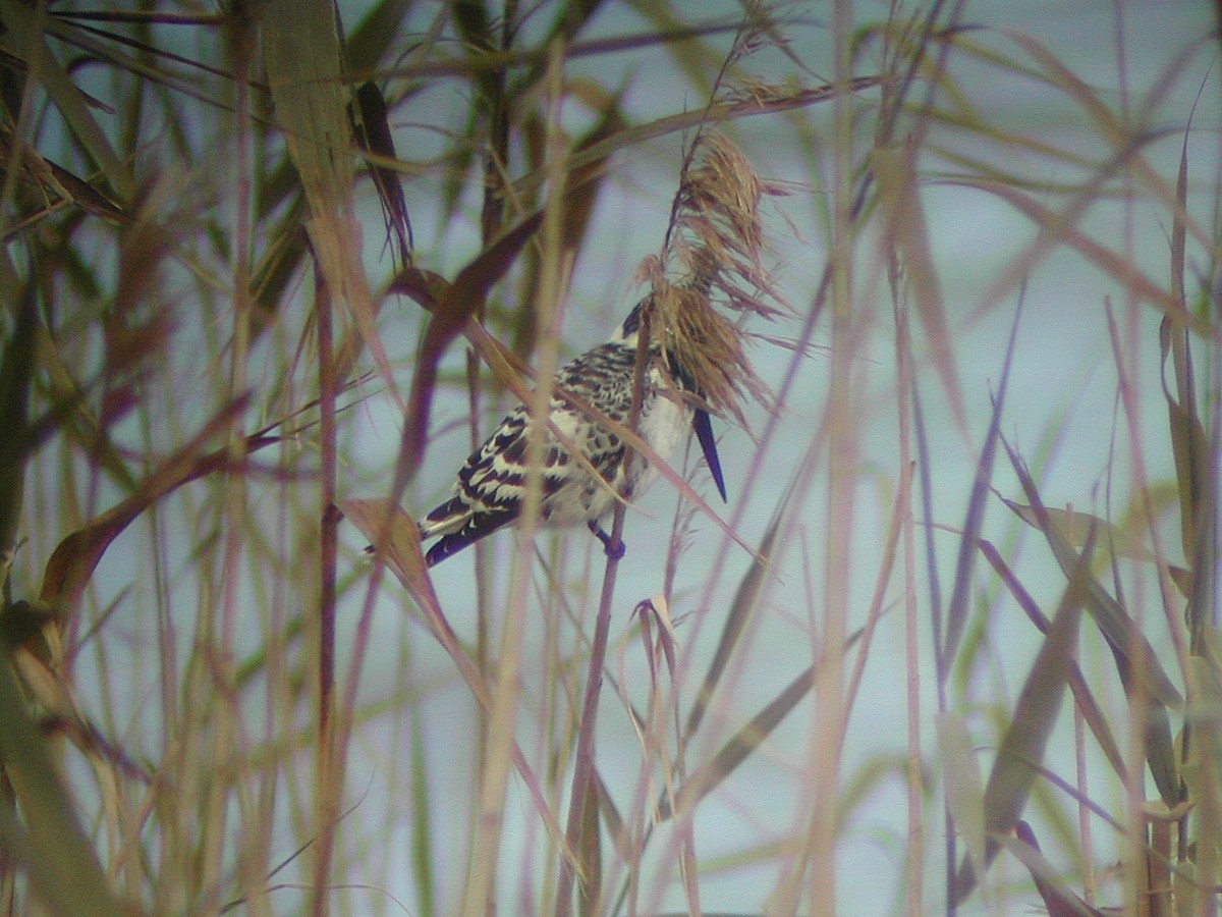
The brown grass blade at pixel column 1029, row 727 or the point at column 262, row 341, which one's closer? That would be the brown grass blade at pixel column 1029, row 727.
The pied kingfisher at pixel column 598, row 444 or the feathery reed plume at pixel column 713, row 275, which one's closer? That would be the feathery reed plume.
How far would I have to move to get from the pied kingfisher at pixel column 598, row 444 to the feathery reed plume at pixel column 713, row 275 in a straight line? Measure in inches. Around 6.7 in.
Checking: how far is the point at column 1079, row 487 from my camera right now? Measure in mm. Roughly 844 mm.
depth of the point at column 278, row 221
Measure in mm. About 812 mm.
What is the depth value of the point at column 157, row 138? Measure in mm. Depth: 878 mm.
